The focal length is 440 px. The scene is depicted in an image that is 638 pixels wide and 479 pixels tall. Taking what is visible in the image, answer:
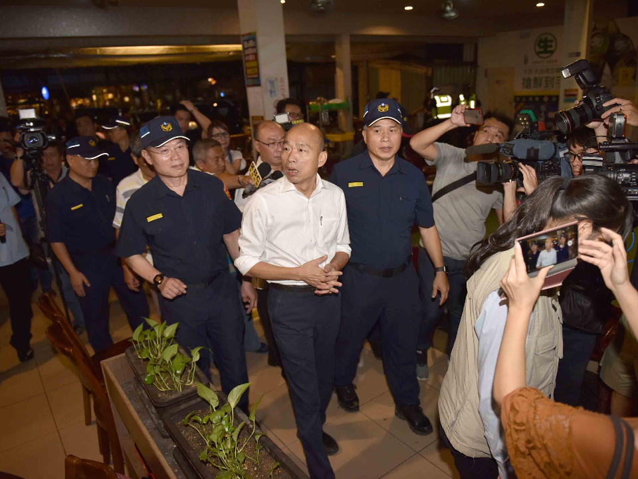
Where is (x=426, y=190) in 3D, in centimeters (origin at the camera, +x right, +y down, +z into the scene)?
(60, -27, 248)

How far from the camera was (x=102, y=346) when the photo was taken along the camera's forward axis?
3.31m

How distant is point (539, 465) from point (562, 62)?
11740 millimetres

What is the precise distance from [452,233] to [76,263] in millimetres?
2698

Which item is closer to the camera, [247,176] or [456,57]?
[247,176]

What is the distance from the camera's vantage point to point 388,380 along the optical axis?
8.71 feet

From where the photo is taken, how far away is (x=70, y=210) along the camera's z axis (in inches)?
123

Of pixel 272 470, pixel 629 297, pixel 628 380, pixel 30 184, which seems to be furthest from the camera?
pixel 30 184

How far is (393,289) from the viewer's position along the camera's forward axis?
2.44m

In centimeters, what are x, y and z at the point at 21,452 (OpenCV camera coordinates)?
(-182, 131, 271)

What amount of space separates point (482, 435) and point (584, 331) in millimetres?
1000

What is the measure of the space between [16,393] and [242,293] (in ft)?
6.81

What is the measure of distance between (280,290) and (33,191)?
360 centimetres

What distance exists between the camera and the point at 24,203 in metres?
4.82

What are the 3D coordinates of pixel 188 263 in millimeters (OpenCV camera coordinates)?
(-692, 129, 2342)

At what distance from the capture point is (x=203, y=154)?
3381 mm

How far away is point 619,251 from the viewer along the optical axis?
1158 mm

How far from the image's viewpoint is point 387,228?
7.89 ft

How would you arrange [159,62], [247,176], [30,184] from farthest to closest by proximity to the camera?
[159,62], [30,184], [247,176]

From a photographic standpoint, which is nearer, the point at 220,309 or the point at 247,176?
the point at 220,309

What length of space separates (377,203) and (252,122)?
156 inches

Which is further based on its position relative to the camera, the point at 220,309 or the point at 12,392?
the point at 12,392

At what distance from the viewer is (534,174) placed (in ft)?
7.59
